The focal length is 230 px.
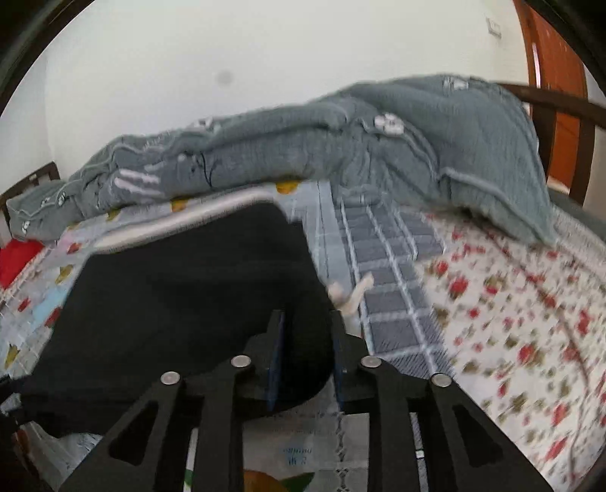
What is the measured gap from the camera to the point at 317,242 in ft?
0.96

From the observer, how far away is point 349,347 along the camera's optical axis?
0.08 metres

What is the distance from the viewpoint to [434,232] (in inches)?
11.02

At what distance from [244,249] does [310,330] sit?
93 millimetres

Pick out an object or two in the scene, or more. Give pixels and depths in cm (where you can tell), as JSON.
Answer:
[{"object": "floral sheet", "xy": [511, 322]}, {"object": "white drawstring", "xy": [360, 294], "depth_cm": 20.8}, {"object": "black pants", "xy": [181, 302], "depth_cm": 14.4}]

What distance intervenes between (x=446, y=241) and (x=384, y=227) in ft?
0.31

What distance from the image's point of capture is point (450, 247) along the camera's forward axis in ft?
0.90

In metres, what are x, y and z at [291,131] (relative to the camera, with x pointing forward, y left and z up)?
(0.374, 0.028, 0.226)

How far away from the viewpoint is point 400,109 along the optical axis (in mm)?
388

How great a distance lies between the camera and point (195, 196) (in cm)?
45.7

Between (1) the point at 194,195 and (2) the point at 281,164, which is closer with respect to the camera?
(2) the point at 281,164

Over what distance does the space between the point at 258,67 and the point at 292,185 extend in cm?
48.3

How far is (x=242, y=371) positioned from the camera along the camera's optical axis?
69 mm

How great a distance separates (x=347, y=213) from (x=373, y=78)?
1.804 feet

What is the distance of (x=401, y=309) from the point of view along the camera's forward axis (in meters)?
0.19

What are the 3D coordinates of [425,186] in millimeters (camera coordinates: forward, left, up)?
(349, -201, 121)

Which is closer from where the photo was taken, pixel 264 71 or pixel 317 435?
pixel 317 435

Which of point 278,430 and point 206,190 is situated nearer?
point 278,430
